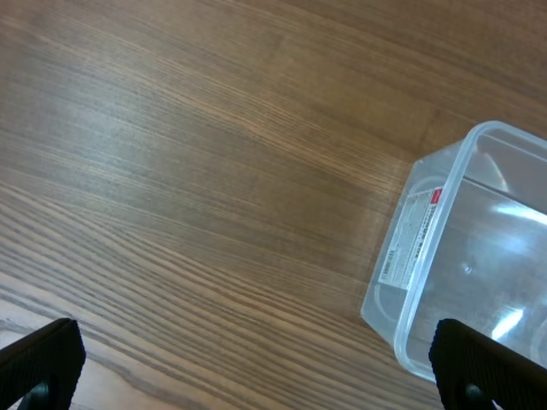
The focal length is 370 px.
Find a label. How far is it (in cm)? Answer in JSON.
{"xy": [421, 204], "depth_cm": 27.9}
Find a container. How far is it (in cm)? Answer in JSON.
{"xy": [501, 256], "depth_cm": 35.7}
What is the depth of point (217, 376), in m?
0.325
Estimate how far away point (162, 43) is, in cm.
33.3
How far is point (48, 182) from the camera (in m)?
0.317
